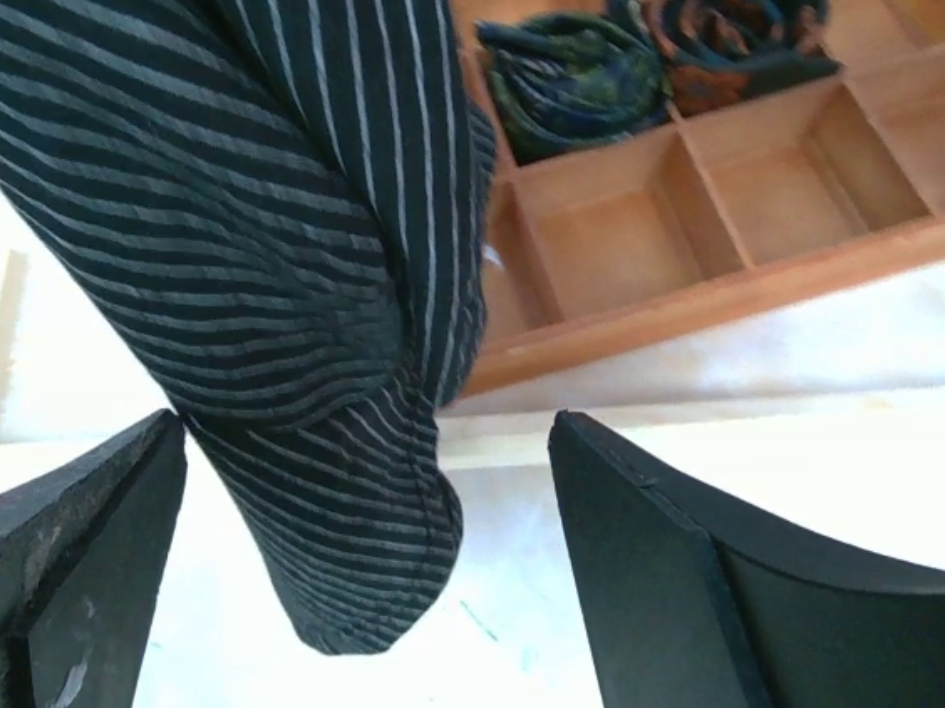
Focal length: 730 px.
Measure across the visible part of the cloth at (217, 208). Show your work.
Real size ≈ 6.9 cm
Endpoints: (89, 295), (455, 50)
Apparent size = √((455 − 89)² + (295 − 50)²) = 440 px
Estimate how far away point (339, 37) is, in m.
0.096
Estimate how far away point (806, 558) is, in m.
0.076
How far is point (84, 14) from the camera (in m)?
0.089
